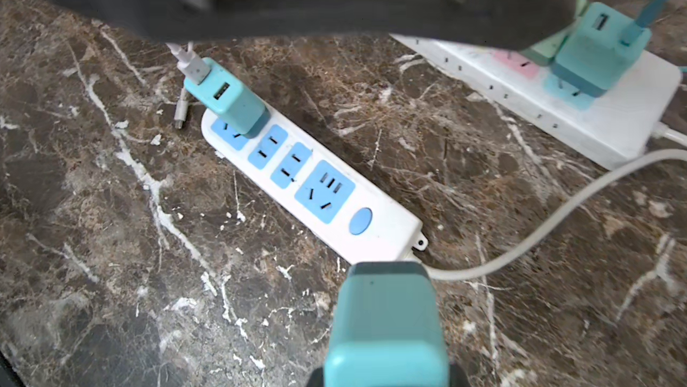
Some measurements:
Prompt: Teleop here, how wide is the plug at x=603, y=46 so I can set the jaws? Use inches.
Response: 1.5 inches

Prompt: Which is closer: the power strip at x=354, y=217, the teal charger at x=386, y=344?
Response: the teal charger

